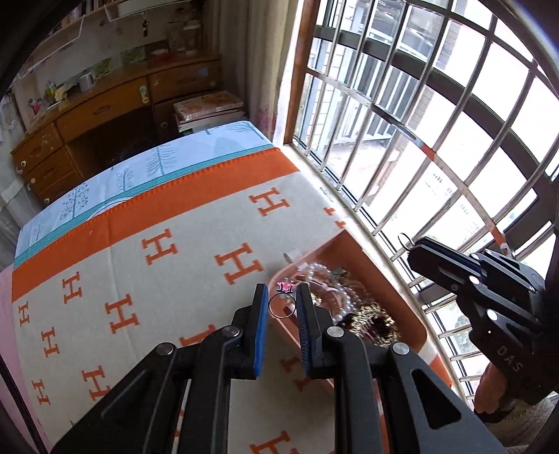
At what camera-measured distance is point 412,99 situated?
0.390 m

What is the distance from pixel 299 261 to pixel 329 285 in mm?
55

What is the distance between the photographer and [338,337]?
7.3 cm

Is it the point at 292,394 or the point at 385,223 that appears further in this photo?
the point at 385,223

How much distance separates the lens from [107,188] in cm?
30.9

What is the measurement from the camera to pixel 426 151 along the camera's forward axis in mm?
423

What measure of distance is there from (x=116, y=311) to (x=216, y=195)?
0.747ft

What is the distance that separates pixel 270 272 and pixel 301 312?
6.74 inches

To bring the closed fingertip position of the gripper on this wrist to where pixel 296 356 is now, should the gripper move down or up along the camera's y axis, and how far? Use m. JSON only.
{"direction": "down", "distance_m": 0.099}

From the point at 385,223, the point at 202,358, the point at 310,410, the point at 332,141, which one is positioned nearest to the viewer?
the point at 202,358

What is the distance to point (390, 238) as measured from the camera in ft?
2.300

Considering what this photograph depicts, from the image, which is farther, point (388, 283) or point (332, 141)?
point (332, 141)

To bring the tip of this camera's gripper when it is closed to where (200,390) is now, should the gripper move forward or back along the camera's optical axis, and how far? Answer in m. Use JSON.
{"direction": "back", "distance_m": 0.084}

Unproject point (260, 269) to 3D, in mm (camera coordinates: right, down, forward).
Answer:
(-22, 41, 266)

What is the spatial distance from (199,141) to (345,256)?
358mm

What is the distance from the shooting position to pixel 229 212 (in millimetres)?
305

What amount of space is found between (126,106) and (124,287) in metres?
0.910

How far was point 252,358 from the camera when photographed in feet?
0.225

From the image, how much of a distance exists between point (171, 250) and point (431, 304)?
30.77 inches

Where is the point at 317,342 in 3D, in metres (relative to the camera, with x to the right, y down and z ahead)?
(0.015, 0.040, 0.075)

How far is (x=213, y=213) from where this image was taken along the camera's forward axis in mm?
302

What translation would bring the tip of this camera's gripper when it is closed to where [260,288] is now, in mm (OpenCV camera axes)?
(-9, -7, -16)

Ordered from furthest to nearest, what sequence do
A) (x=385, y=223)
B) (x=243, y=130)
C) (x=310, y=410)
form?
(x=385, y=223) > (x=243, y=130) > (x=310, y=410)

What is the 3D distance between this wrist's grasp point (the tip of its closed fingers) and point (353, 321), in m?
0.136

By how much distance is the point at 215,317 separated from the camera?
0.748 feet

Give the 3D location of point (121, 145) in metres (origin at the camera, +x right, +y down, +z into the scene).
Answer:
(-0.864, -0.507, 0.872)

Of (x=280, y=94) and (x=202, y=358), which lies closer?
(x=202, y=358)
